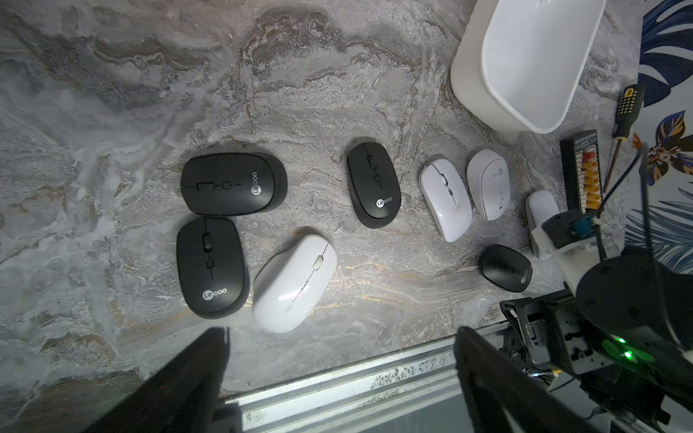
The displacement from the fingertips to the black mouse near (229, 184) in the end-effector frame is 105 millimeters to the left, 3 millimeters up and 150 millimeters forward.
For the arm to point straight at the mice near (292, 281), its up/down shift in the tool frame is 92 millimeters down.
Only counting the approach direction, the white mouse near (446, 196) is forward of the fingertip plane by 226 millimeters.
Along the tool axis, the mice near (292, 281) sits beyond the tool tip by 130 millimeters.
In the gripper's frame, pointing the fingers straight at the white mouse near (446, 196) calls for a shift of 136 millimeters to the right and 43 millimeters down.
